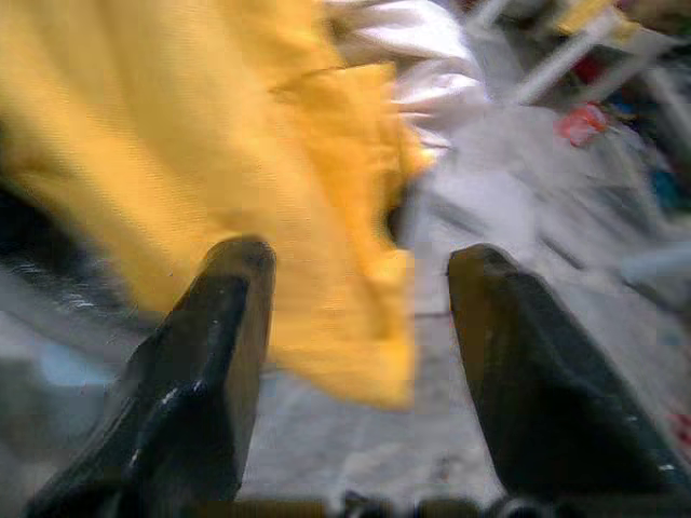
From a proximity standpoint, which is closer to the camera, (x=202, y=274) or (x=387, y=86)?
(x=202, y=274)

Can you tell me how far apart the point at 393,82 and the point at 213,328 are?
12.22 inches

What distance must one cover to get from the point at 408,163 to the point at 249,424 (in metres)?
0.268

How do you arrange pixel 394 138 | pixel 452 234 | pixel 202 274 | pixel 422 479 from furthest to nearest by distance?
pixel 452 234 > pixel 422 479 > pixel 394 138 > pixel 202 274

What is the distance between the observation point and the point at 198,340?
61 mm

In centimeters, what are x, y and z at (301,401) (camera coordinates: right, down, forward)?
(-8.1, 28.0, 83.9)

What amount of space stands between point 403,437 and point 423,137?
2.394 feet

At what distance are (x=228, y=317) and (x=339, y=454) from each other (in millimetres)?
851

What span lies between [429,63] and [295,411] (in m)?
0.682

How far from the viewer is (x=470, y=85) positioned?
0.339 m

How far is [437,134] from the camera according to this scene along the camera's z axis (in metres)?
0.348

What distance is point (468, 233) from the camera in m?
1.222

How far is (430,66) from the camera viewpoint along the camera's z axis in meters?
0.330

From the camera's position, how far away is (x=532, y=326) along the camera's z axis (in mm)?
64

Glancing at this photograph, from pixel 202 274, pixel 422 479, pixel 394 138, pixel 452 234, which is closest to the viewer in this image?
pixel 202 274

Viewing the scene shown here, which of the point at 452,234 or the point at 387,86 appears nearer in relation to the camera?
the point at 387,86

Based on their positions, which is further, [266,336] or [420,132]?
[420,132]

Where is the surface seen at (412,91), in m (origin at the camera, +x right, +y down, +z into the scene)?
(0.051, -0.123, 0.326)

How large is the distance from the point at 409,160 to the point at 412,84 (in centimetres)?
6.0

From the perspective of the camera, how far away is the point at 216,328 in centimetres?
6.3

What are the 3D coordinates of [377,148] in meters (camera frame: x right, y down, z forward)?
(0.022, -0.070, 0.287)

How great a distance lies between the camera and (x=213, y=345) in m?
0.060

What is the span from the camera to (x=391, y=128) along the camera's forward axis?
30.8 cm
